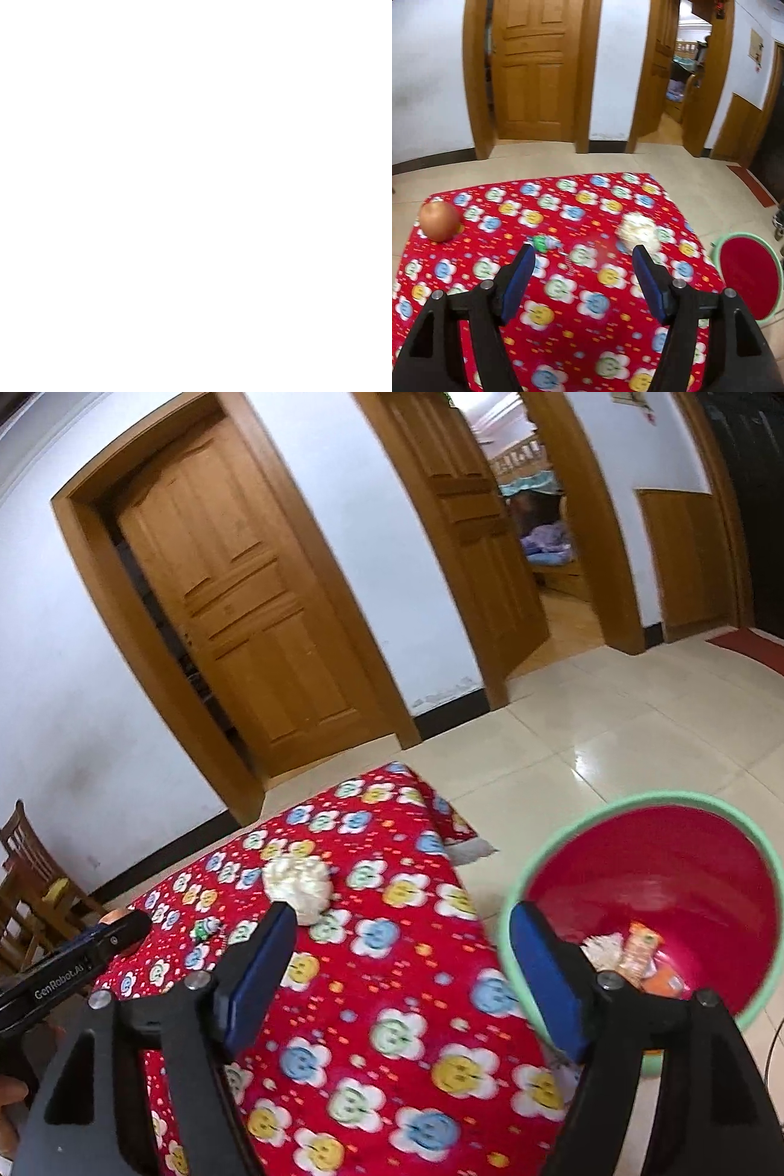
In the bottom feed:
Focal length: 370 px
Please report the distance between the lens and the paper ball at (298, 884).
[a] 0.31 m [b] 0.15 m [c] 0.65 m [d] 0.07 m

a

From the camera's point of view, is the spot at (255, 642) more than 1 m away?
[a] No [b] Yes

b

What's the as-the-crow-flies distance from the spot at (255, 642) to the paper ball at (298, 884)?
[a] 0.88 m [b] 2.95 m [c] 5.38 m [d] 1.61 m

d

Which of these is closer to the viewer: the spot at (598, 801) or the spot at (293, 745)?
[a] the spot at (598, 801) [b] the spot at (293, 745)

a

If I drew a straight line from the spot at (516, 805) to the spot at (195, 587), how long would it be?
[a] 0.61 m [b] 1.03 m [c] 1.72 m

c

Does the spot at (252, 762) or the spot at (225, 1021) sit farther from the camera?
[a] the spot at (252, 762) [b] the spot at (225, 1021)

a

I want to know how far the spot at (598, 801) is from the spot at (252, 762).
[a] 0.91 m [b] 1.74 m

b

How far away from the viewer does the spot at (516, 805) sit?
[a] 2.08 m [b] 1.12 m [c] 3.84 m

b

